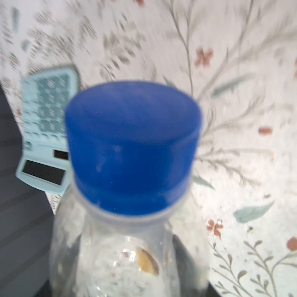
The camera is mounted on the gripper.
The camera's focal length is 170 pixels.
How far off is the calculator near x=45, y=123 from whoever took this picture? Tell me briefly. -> 20.8 centimetres.
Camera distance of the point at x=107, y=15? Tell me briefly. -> About 16.3 centimetres.
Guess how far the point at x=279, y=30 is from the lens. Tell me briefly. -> It's 11.9 centimetres away.
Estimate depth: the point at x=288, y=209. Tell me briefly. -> It's about 13.9 centimetres away.
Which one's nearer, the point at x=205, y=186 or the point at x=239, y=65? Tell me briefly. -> The point at x=239, y=65 is the nearer one.
